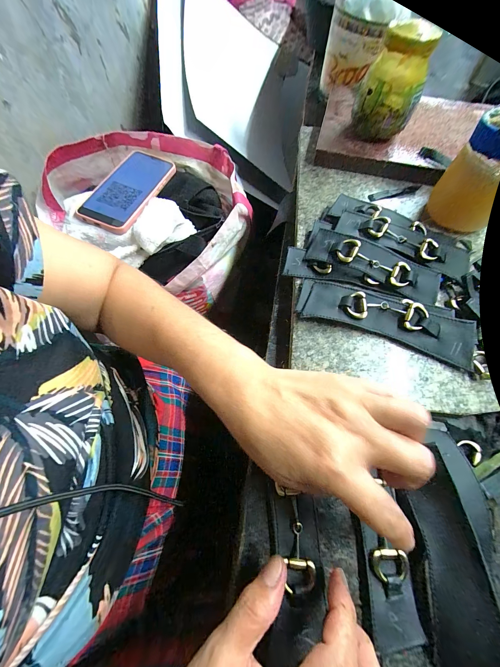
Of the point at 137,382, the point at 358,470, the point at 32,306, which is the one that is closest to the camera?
the point at 358,470

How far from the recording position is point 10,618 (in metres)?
0.146

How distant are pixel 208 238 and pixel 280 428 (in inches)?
11.83

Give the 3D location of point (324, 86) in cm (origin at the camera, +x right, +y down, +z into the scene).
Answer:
(12.6, -41.9, 42.6)

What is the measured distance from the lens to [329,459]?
0.457 feet

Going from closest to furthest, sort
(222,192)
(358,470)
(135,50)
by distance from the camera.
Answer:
(358,470) → (222,192) → (135,50)

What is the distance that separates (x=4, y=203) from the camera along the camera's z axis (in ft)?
0.549

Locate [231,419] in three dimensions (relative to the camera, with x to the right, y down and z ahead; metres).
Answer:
(-0.012, 0.058, 0.168)

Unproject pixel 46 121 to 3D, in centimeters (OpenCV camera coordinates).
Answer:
(-39.6, -41.3, 48.9)

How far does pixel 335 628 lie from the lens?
5.35 inches

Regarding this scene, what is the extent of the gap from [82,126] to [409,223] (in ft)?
2.329

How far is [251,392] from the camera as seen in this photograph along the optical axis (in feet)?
0.559

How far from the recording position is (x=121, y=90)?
658 millimetres

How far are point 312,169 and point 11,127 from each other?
0.517m

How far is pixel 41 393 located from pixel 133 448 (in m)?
0.100

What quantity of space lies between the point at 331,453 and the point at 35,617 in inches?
9.56

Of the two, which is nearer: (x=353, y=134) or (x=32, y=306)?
(x=32, y=306)

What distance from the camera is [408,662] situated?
6.34 inches

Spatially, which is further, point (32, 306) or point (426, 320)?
point (426, 320)

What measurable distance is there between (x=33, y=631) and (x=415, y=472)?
28.5cm

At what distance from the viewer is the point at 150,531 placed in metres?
0.256

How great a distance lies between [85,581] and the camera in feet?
0.657

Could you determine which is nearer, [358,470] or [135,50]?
[358,470]
